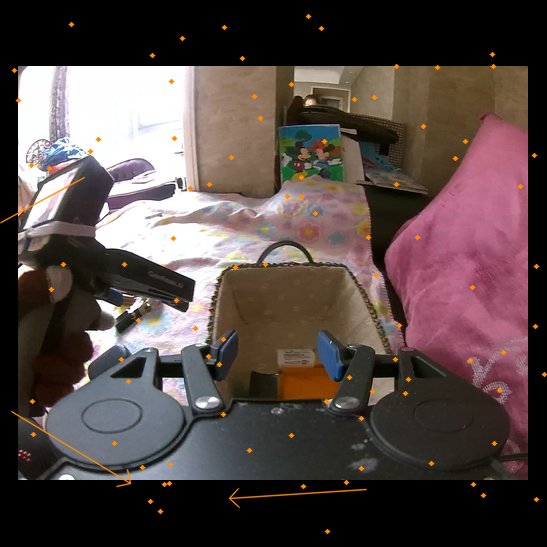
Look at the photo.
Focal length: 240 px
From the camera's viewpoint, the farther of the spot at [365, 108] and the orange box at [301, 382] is the spot at [365, 108].
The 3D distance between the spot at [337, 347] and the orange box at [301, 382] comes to 20.6 cm.
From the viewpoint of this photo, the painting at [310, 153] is 83.2 cm away.
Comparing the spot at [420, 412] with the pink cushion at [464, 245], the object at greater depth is the pink cushion at [464, 245].
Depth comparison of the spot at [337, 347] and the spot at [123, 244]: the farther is the spot at [123, 244].
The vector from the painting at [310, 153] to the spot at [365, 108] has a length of 312.7 cm.
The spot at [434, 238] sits 38.9 cm from the camera.
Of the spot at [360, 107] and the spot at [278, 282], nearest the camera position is the spot at [278, 282].
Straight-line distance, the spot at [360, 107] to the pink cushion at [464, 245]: 401.3 cm.
